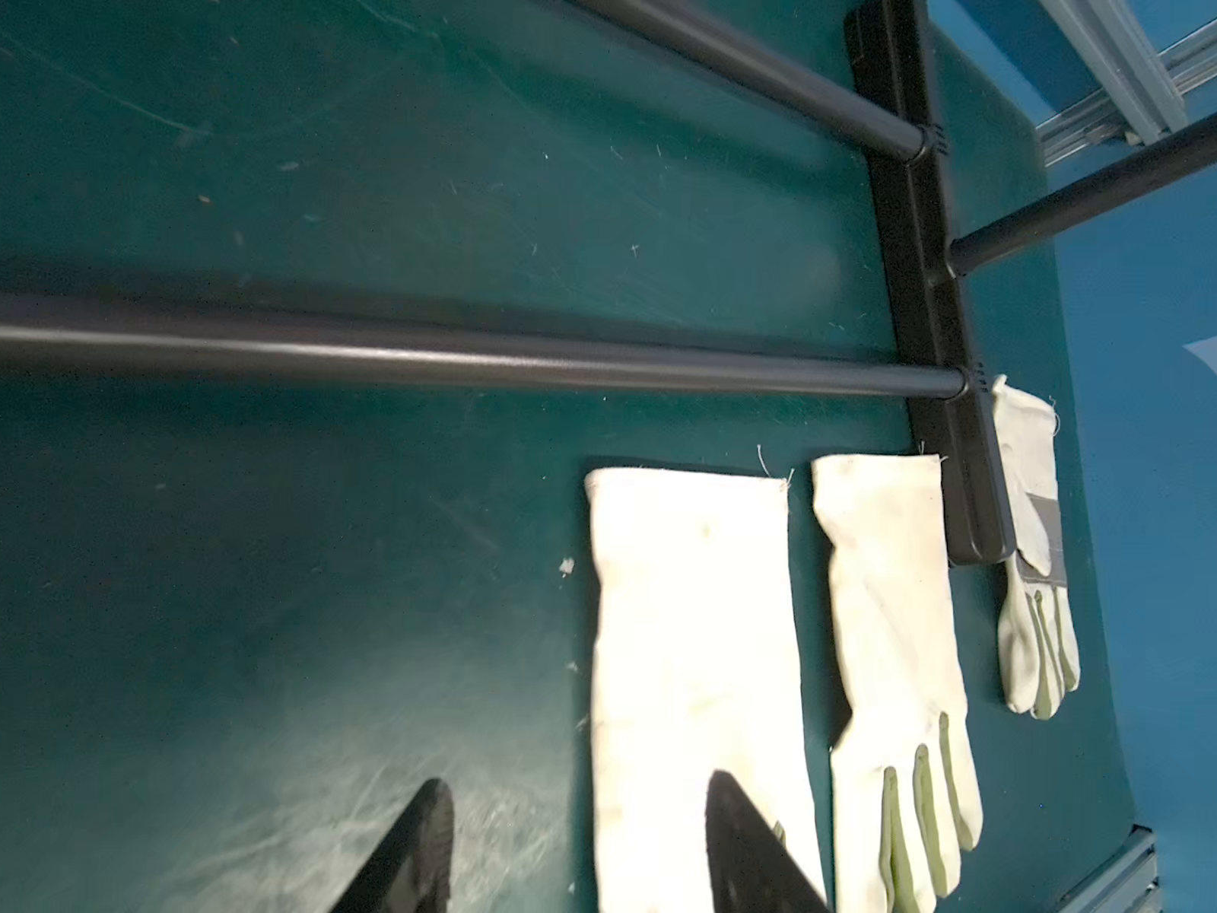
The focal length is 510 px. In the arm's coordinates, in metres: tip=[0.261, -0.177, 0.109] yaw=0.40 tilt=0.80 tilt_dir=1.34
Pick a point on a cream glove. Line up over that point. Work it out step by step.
Cream glove: at (694, 676)
Spot straight below the gripper: (432, 691)
Error right in the image ≈ 0.115 m
Error up in the image ≈ -0.004 m
Image right, in the arm's axes = (cos(yaw), sin(yaw)) = (cos(0.40), sin(0.40)) = (0.921, 0.389)
Image up, in the arm's axes = (-sin(yaw), cos(yaw)) = (-0.389, 0.921)
Move = error right × image right + error up × image up = 0.115 × (0.921, 0.389) + (-0.004) × (-0.389, 0.921) = (0.107, 0.041) m
Goal = tip + move = (0.261, -0.177) + (0.107, 0.041) = (0.368, -0.136) m
Length of the move = √(0.107² + 0.041²) = 0.115 m
Already lined up (within 0.02 m)? 0.115 ≥ 0.02, so no
